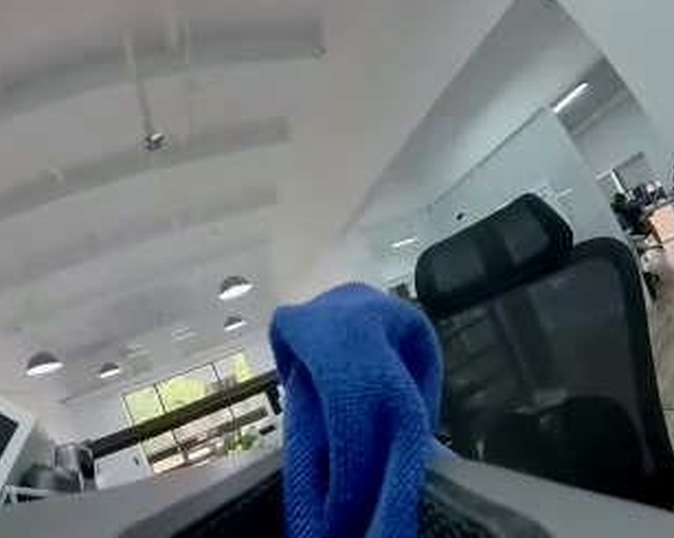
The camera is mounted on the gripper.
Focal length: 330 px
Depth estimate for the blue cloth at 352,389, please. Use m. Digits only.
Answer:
0.071
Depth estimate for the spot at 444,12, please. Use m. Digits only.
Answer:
1.696
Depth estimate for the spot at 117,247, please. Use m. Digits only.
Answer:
4.281
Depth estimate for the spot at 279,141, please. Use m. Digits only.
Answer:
4.066
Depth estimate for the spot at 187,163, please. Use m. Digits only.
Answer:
3.760
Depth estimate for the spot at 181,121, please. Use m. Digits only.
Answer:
3.190
